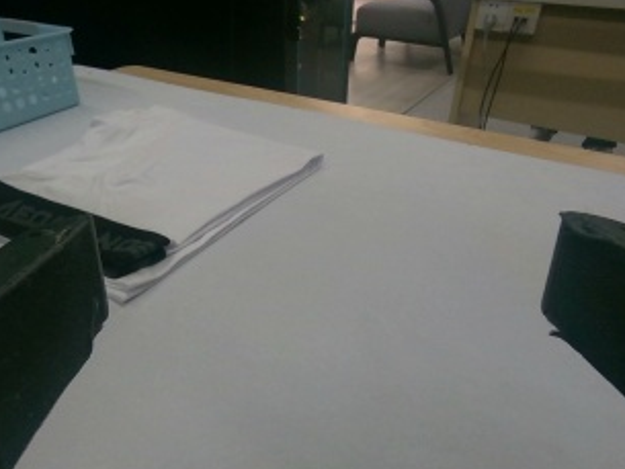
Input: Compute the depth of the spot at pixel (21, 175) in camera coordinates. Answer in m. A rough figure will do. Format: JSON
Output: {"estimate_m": 0.36}
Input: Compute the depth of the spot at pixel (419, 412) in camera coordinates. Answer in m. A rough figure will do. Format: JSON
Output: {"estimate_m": 0.19}
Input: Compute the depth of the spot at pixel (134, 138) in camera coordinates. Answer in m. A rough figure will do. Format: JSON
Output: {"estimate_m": 0.43}
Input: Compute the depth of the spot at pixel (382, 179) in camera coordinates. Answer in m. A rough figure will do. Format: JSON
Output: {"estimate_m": 0.38}
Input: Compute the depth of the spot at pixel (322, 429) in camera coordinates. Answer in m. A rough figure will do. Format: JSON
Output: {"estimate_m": 0.19}
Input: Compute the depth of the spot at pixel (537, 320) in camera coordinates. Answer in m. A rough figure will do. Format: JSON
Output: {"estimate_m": 0.24}
